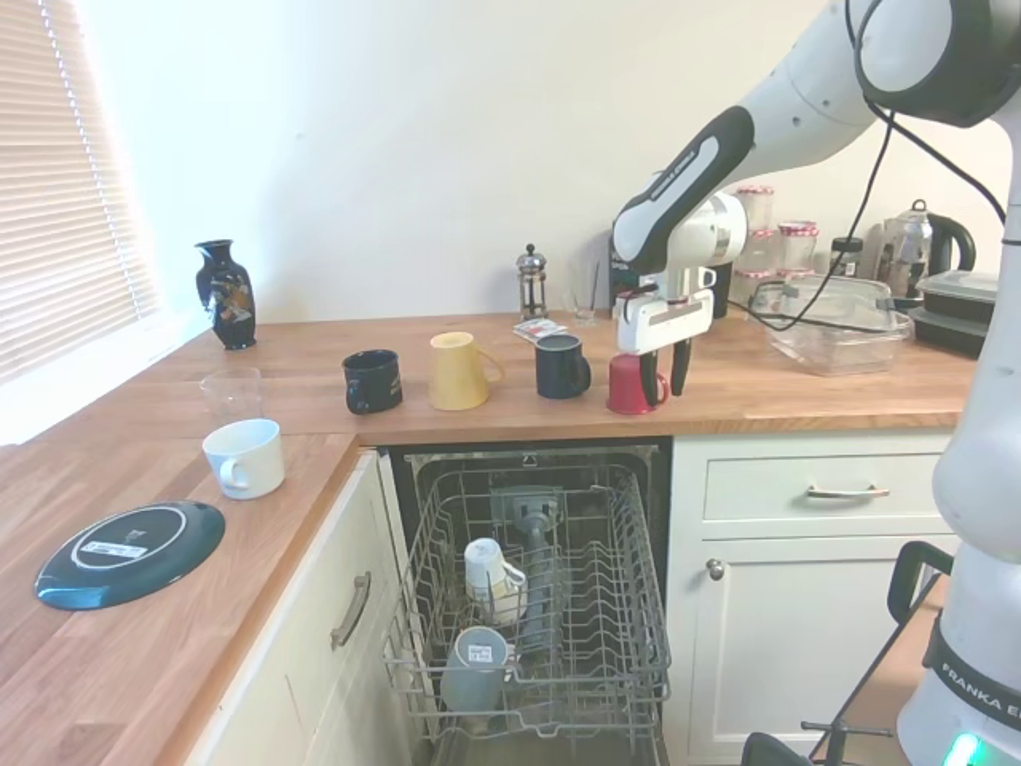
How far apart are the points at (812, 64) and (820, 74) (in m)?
0.012
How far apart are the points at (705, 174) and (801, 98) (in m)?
0.115
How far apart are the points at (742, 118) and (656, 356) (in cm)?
39.2
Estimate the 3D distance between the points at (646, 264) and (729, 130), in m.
0.193
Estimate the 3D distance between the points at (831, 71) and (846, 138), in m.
0.078
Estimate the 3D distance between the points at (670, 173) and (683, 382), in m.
0.394
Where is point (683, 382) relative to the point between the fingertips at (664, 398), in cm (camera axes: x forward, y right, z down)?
0.5, 3.2, -2.6
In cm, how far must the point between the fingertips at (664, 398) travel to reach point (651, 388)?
4.9
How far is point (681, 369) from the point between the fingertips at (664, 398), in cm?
5.4
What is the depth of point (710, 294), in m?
0.998
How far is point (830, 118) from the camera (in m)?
0.598
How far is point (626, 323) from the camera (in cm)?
91.7
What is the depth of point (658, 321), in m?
0.938
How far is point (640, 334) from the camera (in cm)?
91.2
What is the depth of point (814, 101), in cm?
59.1
